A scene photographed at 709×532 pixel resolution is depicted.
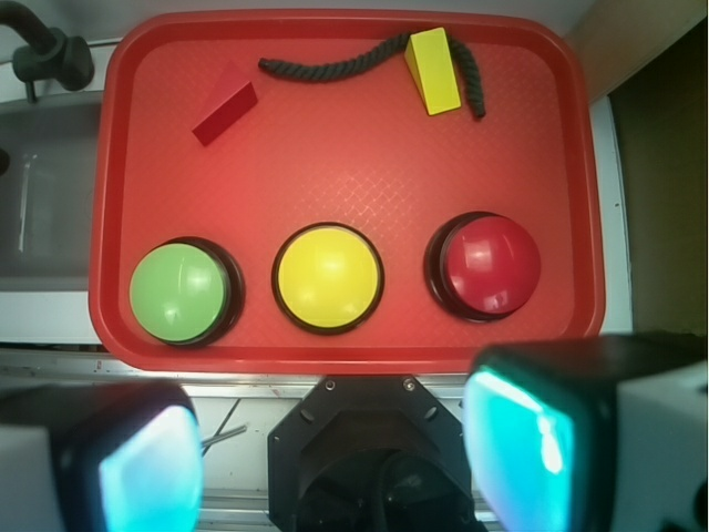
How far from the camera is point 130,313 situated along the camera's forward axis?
0.960ft

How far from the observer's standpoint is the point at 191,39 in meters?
0.312

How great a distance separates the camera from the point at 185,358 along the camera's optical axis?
281mm

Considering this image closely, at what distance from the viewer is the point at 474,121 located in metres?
0.307

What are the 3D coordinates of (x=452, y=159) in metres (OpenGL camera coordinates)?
(0.097, 0.094, -0.304)

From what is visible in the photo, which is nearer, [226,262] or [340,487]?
[340,487]

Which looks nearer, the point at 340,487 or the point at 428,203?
the point at 340,487

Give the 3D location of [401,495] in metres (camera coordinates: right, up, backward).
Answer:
(0.037, -0.130, -0.205)

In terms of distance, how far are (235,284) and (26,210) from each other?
21.4 cm

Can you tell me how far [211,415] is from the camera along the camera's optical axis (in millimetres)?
288

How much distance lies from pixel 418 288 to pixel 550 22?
27.0cm

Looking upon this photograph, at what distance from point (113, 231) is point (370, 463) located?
0.859 ft

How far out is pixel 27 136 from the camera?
0.312 meters

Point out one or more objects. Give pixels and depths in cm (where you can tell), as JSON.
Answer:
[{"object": "red wedge block", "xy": [226, 103], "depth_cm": 27.8}, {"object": "red tray", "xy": [332, 167], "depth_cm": 30.2}, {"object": "yellow button", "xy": [328, 277], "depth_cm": 26.2}, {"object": "dark rope", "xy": [334, 70]}, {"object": "yellow wedge", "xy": [433, 72], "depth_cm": 29.3}, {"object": "pale green button", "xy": [180, 292], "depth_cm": 25.9}]

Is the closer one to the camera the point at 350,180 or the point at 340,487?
the point at 340,487

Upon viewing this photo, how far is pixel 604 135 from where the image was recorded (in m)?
0.318

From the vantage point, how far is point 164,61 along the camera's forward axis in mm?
311

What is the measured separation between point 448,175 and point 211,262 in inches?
7.95
